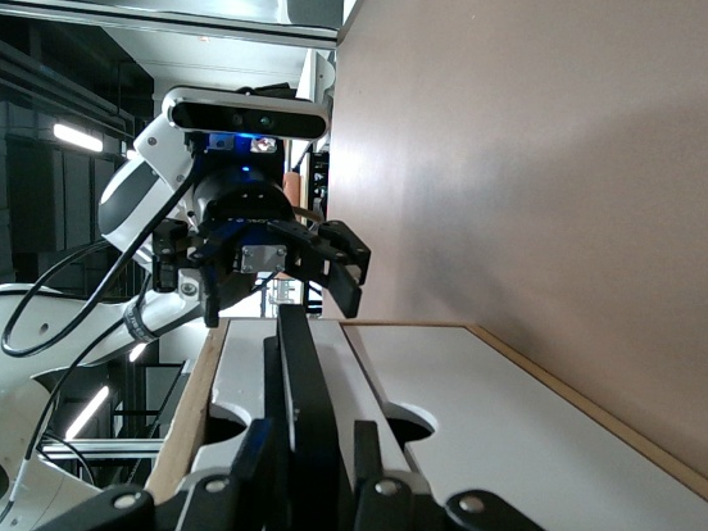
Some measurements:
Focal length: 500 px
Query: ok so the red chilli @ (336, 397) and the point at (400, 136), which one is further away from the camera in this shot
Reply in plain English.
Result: I can't answer that: there isn't a red chilli in the photo.
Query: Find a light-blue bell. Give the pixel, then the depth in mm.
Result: I'd need a view that shows the light-blue bell, and this one doesn't.
Query: What's the depth of the bar @ (307, 381) in this frame? Reply in plain English.
Result: Maybe 168 millimetres.
